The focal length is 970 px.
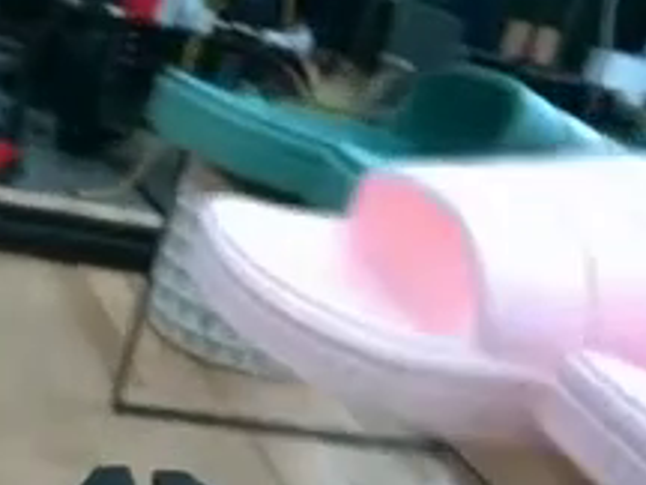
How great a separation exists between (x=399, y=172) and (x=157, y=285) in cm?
41.9

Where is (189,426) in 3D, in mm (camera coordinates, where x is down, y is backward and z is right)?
(100, -526, -72)

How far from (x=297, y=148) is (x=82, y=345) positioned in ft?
0.78

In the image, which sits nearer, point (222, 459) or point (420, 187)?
point (420, 187)

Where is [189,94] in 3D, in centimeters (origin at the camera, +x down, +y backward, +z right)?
(-6.2, -41.7, -5.6)

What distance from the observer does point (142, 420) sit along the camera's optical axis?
51.4 cm

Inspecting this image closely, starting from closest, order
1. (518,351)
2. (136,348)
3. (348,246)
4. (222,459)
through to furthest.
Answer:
(518,351), (348,246), (222,459), (136,348)

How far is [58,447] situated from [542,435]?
30.3 centimetres

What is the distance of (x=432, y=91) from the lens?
0.50 meters

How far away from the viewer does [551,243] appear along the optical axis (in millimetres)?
220

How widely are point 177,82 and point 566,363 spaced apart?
0.26 meters

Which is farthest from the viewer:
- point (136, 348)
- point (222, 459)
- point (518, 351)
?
point (136, 348)

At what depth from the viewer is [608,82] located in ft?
14.55

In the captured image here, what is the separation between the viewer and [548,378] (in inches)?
8.28

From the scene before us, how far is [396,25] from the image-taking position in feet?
16.04

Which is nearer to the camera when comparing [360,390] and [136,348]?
[360,390]

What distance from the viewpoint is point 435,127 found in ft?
1.66

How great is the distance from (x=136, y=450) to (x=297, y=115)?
18.0 centimetres

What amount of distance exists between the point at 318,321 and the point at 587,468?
6.0 centimetres

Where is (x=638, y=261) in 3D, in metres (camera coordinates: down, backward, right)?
(0.005, -0.225, 0.063)

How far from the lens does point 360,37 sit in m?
4.85

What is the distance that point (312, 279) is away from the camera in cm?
22.9
